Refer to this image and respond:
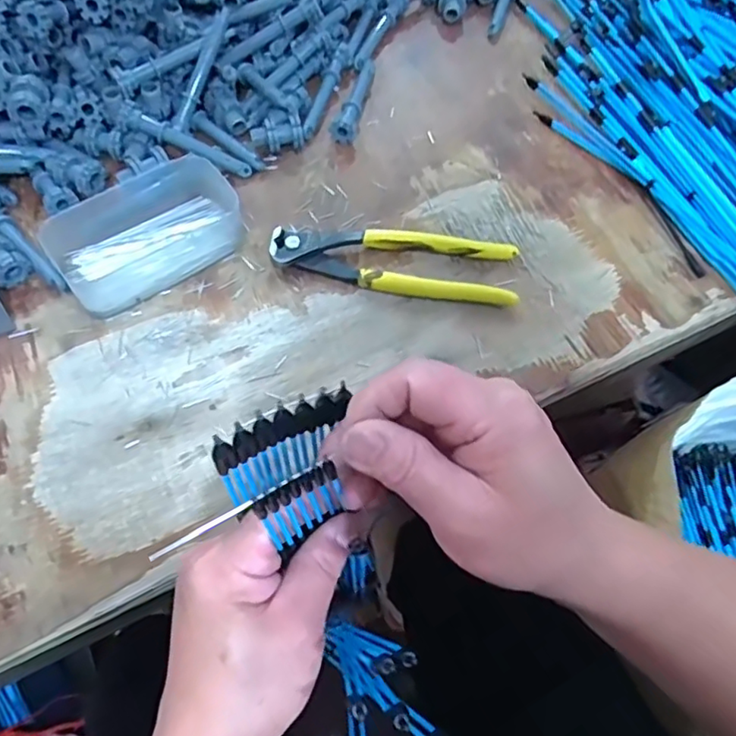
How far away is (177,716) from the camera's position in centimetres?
21.8

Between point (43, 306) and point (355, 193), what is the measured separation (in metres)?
0.226

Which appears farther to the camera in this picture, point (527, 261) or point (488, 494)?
point (527, 261)

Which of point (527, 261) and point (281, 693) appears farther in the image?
point (527, 261)

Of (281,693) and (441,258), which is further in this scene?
(441,258)

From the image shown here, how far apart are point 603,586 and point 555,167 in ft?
1.159

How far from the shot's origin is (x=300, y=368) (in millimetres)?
377

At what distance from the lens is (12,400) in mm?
358

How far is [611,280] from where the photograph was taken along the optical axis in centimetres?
41.9

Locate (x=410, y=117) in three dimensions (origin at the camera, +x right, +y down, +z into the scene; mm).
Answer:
(35, -205, 493)

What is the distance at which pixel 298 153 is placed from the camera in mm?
466

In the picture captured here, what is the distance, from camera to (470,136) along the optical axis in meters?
0.485

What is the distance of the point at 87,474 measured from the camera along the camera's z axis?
339mm

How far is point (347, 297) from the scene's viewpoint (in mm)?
403

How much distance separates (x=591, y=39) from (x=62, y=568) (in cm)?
57.9

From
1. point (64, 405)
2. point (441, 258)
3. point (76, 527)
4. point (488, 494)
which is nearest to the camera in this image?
point (488, 494)

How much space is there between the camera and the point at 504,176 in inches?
18.19

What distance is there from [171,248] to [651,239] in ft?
1.110

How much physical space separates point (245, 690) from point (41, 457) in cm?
20.0

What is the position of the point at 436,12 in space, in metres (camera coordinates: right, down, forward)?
(0.064, -0.331, 0.563)

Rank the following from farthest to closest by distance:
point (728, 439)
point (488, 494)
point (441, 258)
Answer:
point (728, 439) → point (441, 258) → point (488, 494)

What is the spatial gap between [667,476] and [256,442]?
11.84 inches

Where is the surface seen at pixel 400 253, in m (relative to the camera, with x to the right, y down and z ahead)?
(0.022, -0.080, 0.421)
